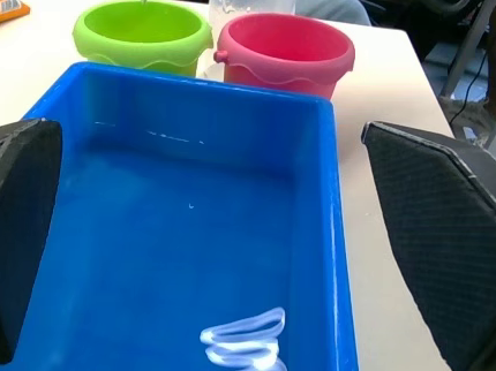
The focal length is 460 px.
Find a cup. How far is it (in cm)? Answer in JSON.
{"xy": [277, 37], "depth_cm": 42.8}
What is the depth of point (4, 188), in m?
0.065
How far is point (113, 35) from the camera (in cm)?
44.8
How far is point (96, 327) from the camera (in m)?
0.247
